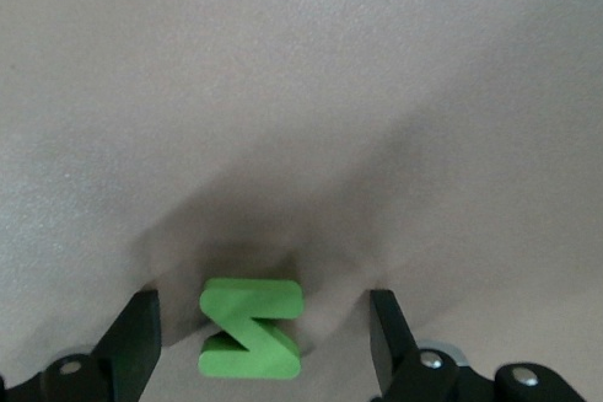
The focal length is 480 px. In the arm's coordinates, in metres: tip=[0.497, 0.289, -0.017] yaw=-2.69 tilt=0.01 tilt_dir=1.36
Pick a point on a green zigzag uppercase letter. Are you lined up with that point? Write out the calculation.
Green zigzag uppercase letter: pixel (252, 330)
Where the gripper would land: (263, 309)
Offset right in the picture ~ -0.003 m
Offset up in the picture ~ 0.004 m
Picture right, in the arm's axes = (cos(yaw), sin(yaw)) = (cos(-2.69), sin(-2.69)) = (-0.900, -0.436)
Picture up, in the arm's axes = (-sin(yaw), cos(yaw)) = (0.436, -0.900)
Move = offset right * picture right + offset up * picture up = -0.003 * (-0.900, -0.436) + 0.004 * (0.436, -0.900) = (0.004, -0.002) m
Target = tip + move = (0.497, 0.289) + (0.004, -0.002) = (0.501, 0.287) m
Length of the move = sqrt(0.004**2 + (-0.002)**2) = 0.004 m
Lined up (within 0.02 m)? 0.004 < 0.02, so yes
